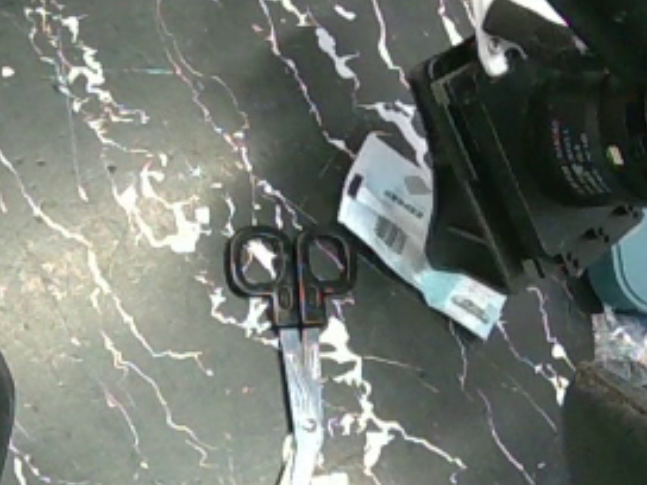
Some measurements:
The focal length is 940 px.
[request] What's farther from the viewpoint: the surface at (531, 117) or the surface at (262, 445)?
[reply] The surface at (262, 445)
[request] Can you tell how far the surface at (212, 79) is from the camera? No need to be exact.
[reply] About 430 mm
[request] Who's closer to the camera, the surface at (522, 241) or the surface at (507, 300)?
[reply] The surface at (522, 241)
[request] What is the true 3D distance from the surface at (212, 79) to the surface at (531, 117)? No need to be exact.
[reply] About 155 mm
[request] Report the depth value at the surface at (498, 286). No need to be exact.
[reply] About 389 mm
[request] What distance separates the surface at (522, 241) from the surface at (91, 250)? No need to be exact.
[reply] About 178 mm
